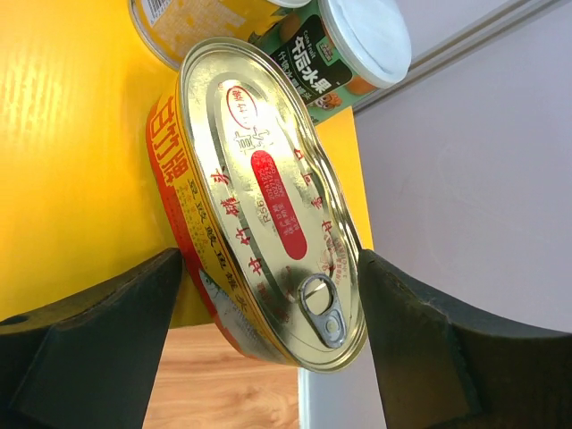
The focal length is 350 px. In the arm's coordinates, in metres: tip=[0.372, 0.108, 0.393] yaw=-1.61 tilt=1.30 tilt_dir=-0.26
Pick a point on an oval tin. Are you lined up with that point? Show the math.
Oval tin: at (253, 198)
Going straight down, the gripper lands at: (268, 257)
Gap right in the picture ≈ -0.016 m
Gap up in the picture ≈ 0.020 m
Picture right, in the arm's axes = (cos(yaw), sin(yaw)) = (cos(-1.61), sin(-1.61)) = (-0.039, -0.999)
Picture up, in the arm's axes = (-sin(yaw), cos(yaw)) = (0.999, -0.039)
Move = gap right × picture right + gap up × picture up = -0.016 × (-0.039, -0.999) + 0.020 × (0.999, -0.039) = (0.021, 0.015) m
New position = tip + move = (0.372, 0.108) + (0.021, 0.015) = (0.393, 0.123) m
Distance to move = √(0.021² + 0.015²) = 0.026 m
Lined up (within 0.02 m)? 0.026 ≥ 0.02, so no
